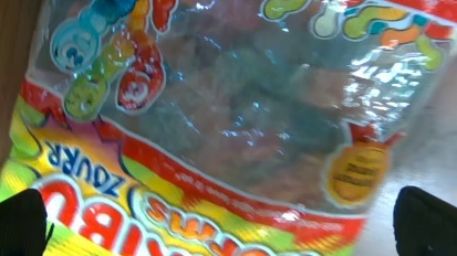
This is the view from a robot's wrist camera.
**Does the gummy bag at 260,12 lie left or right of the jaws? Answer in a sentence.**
The gummy bag at 260,12 is positioned to the gripper's right.

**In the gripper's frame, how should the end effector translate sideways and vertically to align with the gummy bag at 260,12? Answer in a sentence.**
To center the gummy bag at 260,12 on the tool axis, the gripper moves 0.013 m right and 0.048 m up.

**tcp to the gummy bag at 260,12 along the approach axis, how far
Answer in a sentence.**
Projected onto the approach axis, the distance from the fingertips to the gummy bag at 260,12 comes to 0.030 m.

